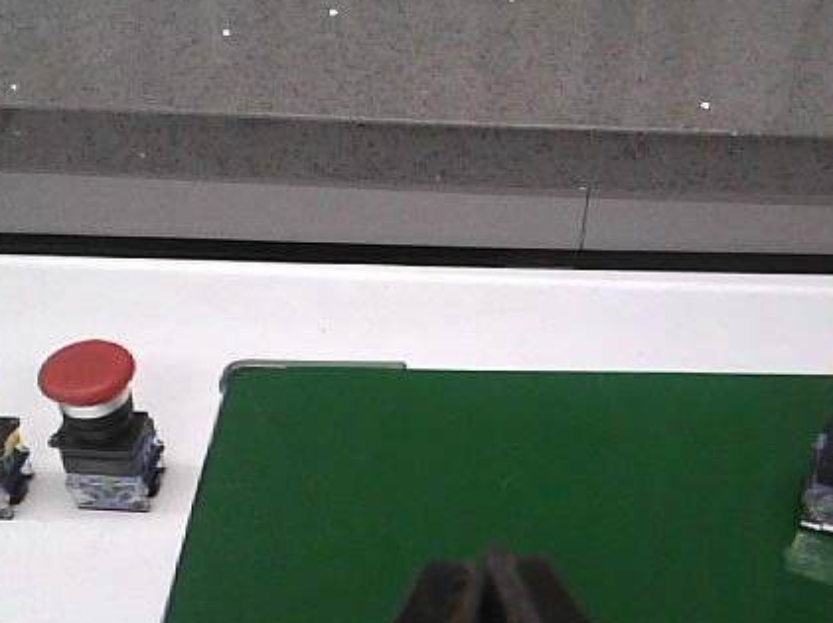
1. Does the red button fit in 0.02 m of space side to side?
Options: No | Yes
No
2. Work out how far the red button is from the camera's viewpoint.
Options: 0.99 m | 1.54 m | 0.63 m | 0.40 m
0.40 m
